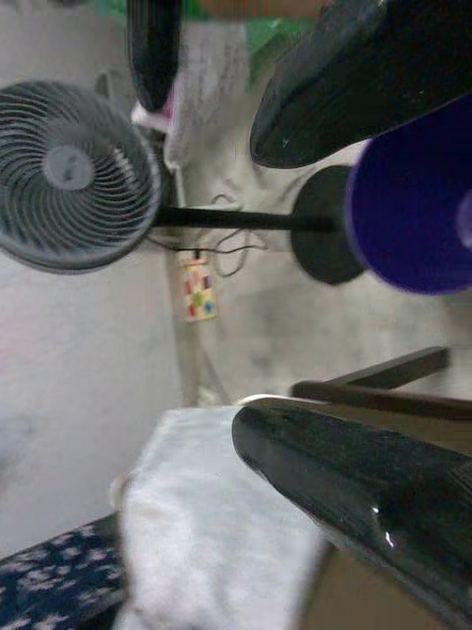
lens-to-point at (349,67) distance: 0.06 metres.
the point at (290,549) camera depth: 0.23 metres.
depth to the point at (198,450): 0.32 metres.
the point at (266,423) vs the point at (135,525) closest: The point at (266,423).
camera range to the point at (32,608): 0.79 metres.
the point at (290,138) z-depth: 0.09 metres.
